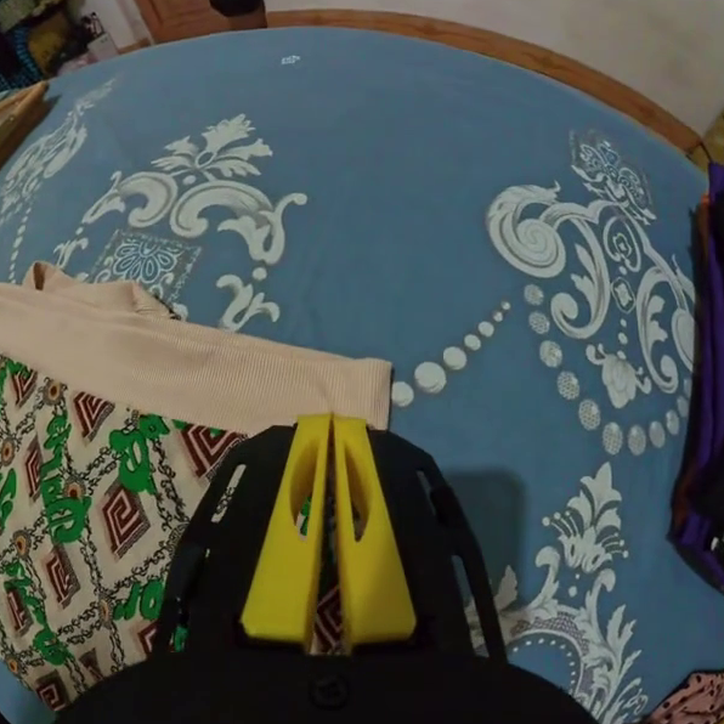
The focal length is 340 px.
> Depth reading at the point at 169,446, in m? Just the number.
0.243
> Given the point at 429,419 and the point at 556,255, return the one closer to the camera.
point at 429,419
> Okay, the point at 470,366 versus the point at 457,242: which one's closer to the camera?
point at 470,366
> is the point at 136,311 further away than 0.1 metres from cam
Yep.
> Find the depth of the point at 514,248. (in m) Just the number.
0.322
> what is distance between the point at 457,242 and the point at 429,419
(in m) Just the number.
0.177
